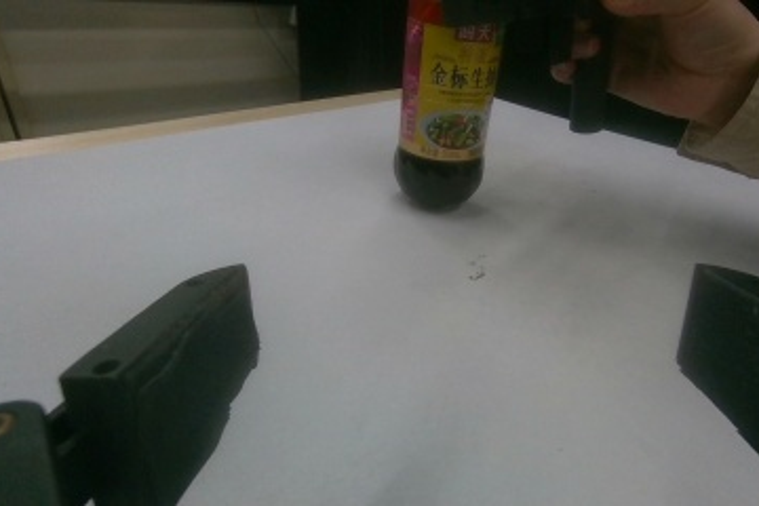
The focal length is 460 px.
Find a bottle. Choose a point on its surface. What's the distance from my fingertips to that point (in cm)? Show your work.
Where the fingertips would meet: pixel (458, 283), depth ~ 11.4 cm
Bottle: pixel (452, 53), depth ~ 26.6 cm
Ahead = object depth - fingertip depth = 26.6 - 11.4 = 15.2 cm
Right of the fingertips ~ 0.9 cm
Down from the fingertips ~ -12.4 cm
Total distance = sqrt(ahead**2 + right**2 + down**2) = sqrt(15.2**2 + 0.9**2 + (-12.4)**2) = 19.6 cm
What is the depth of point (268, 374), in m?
0.187
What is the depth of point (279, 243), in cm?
27.3
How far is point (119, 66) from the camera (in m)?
1.319
